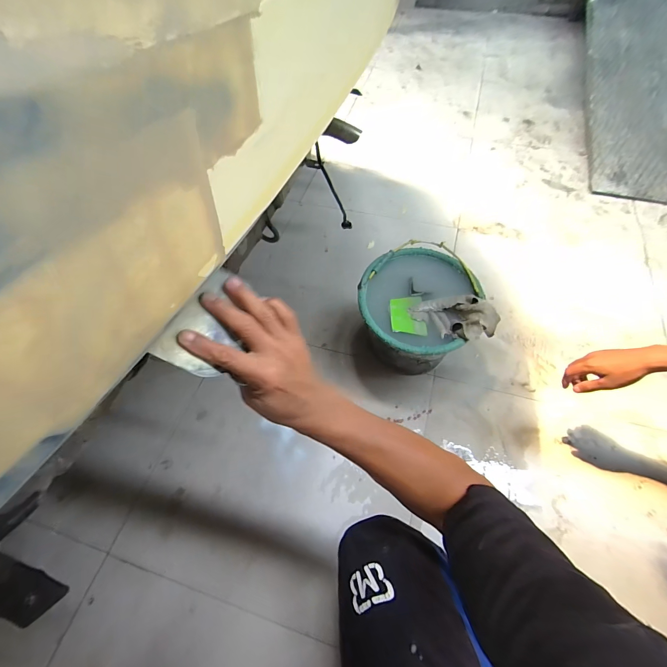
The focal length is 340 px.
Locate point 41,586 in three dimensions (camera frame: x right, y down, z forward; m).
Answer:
(-0.365, 0.317, 0.427)

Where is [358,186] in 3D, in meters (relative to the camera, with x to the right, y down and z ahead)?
(0.100, -0.586, 1.358)

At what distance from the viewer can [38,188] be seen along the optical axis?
0.481 ft

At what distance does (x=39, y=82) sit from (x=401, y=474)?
1.288 ft

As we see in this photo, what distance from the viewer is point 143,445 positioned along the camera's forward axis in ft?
2.789

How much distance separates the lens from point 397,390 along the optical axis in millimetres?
908

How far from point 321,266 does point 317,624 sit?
36.63 inches

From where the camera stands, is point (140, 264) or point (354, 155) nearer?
point (140, 264)

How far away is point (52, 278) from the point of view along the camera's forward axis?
16.4cm

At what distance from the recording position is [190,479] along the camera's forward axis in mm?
804

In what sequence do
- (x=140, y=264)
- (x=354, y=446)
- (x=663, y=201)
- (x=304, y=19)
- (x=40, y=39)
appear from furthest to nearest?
(x=663, y=201)
(x=354, y=446)
(x=304, y=19)
(x=140, y=264)
(x=40, y=39)

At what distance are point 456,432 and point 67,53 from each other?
0.880 metres

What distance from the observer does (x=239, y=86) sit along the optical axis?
233 millimetres

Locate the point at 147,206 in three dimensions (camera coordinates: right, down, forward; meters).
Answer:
(-0.106, -0.072, 0.195)

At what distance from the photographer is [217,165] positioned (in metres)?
0.240

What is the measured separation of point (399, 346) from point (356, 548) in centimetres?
40.2

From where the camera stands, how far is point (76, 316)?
0.597 feet

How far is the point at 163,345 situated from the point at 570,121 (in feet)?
7.270

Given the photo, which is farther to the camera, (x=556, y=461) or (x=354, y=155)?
(x=354, y=155)

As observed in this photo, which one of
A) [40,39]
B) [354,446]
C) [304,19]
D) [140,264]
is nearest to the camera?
[40,39]

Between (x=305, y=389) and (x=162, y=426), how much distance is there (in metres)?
0.690

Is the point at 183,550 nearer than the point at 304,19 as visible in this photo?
No

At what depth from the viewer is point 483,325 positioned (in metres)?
0.748
